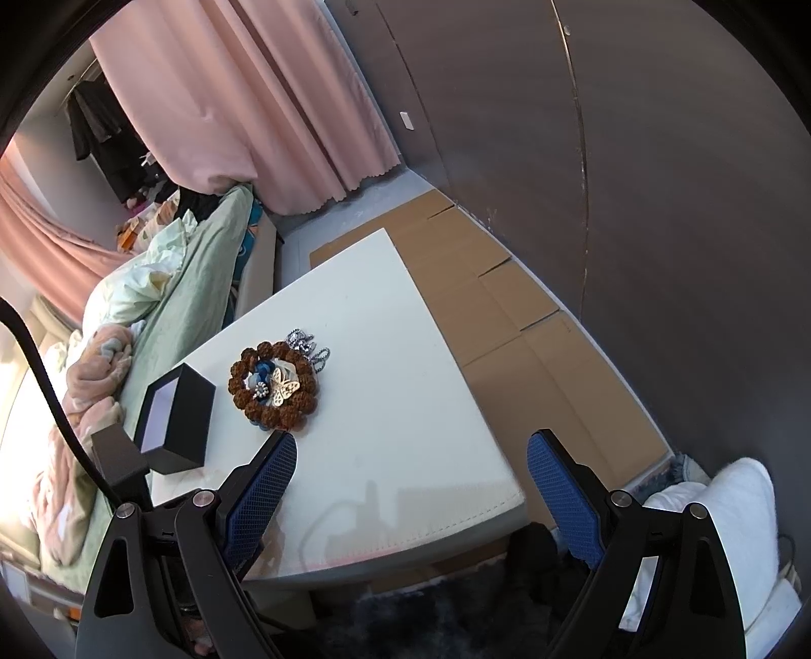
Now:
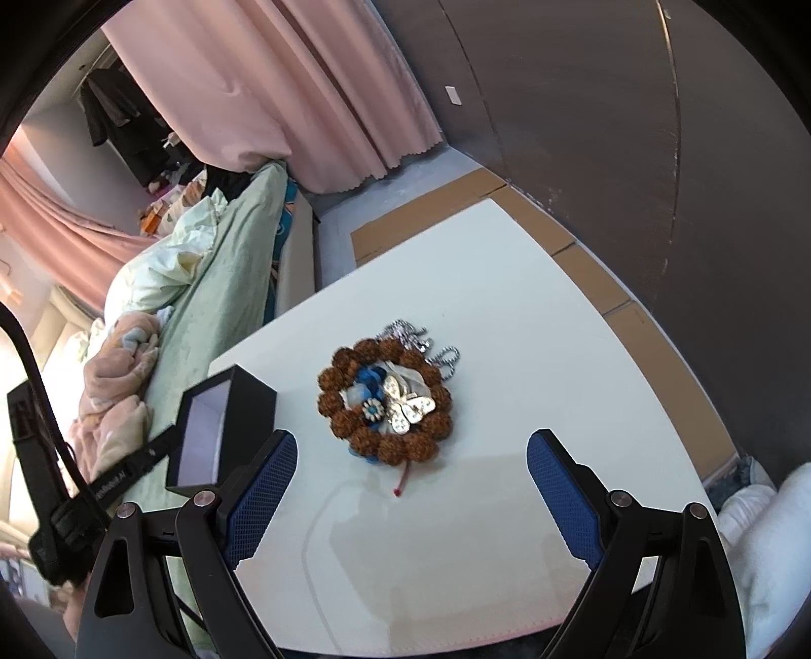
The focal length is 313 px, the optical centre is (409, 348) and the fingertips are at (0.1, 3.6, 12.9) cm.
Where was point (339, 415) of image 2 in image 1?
[238, 392]
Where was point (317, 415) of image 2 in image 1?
[228, 395]
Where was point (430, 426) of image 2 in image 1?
[296, 401]
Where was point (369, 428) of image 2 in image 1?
[258, 401]
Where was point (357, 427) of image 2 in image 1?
[249, 400]
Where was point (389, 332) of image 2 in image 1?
[287, 338]
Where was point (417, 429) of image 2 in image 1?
[287, 403]
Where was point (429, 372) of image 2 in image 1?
[301, 364]
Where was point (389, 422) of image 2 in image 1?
[272, 398]
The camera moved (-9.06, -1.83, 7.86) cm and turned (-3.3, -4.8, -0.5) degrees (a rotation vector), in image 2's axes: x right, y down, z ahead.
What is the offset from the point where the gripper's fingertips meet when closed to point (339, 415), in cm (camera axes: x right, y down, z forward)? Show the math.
In image 1: (238, 392)
Lens distortion: too large to triangulate
Depth ≈ 19.0 cm
Right of the camera ≈ -4.4 cm
Down from the camera ≈ 4.2 cm
Offset = (right, down, depth) - fingertips = (-4.4, 4.2, 19.0) - (0.1, 3.6, 12.9) = (-4.5, 0.6, 6.1) cm
Is that point where the fingertips would close? no
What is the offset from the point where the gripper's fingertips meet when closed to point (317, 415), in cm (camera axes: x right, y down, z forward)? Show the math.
In image 1: (228, 395)
Lens distortion: too large to triangulate
Depth ≈ 26.3 cm
Right of the camera ≈ -8.2 cm
Down from the camera ≈ 5.9 cm
Offset = (right, down, depth) - fingertips = (-8.2, 5.9, 26.3) - (0.1, 3.6, 12.9) = (-8.3, 2.3, 13.4) cm
Is that point where the fingertips would close? no
